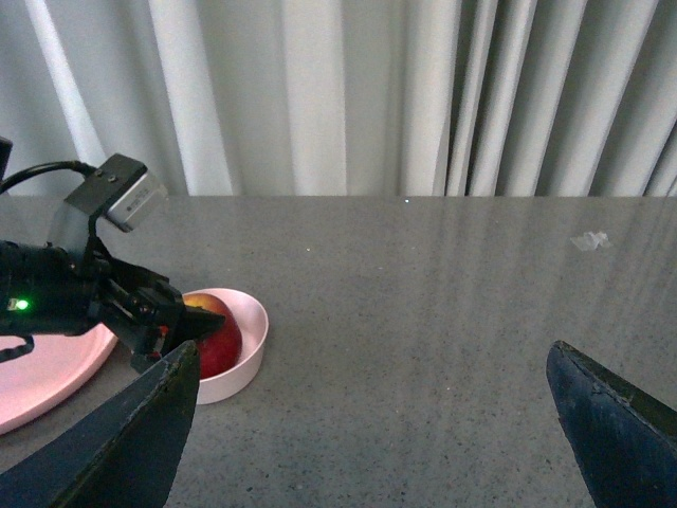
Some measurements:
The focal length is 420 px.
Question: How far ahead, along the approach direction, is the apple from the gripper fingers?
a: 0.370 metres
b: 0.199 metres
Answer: b

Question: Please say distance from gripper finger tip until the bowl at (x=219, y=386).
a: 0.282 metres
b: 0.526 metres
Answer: a

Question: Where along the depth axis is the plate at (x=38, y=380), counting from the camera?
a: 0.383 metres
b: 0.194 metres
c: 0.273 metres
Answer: a

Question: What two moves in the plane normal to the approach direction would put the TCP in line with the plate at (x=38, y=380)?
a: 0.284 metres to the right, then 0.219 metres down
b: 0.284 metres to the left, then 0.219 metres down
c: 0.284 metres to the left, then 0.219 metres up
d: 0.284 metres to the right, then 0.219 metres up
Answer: b

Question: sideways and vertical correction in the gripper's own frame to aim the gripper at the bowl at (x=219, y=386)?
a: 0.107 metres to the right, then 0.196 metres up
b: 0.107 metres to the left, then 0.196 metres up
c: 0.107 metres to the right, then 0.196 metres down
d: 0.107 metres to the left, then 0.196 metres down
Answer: d

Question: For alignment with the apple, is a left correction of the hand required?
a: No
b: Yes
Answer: b

